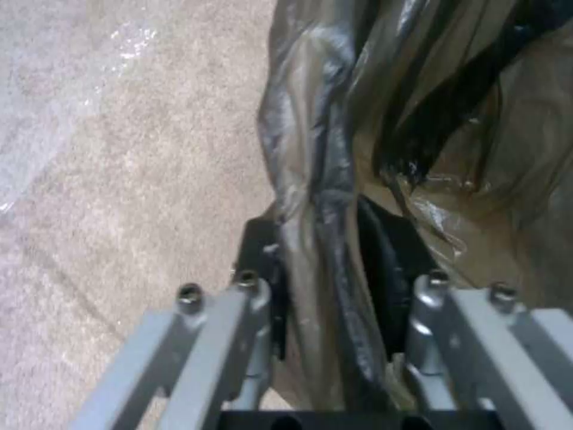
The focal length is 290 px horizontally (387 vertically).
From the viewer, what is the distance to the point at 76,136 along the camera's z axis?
356 millimetres

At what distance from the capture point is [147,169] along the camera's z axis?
35.5 centimetres

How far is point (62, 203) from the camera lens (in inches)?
13.34

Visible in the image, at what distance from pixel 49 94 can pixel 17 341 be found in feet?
0.724

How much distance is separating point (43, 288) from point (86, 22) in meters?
0.263

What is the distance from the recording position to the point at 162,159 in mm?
360

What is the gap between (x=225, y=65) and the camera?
1.281 ft

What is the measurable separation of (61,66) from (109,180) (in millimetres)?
137

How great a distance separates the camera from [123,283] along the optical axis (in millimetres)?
326

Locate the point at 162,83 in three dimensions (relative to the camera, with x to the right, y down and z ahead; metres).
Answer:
(-0.157, -0.134, 0.379)

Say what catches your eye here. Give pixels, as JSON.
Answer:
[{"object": "smooth bag", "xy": [316, 196]}]

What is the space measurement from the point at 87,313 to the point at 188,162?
0.167 metres

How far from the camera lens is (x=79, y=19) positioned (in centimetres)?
38.9

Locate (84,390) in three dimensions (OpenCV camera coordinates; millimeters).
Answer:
(-205, 131, 301)

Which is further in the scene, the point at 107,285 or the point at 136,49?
the point at 136,49

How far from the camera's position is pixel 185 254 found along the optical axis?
0.339 m

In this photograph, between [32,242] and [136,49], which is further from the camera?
[136,49]
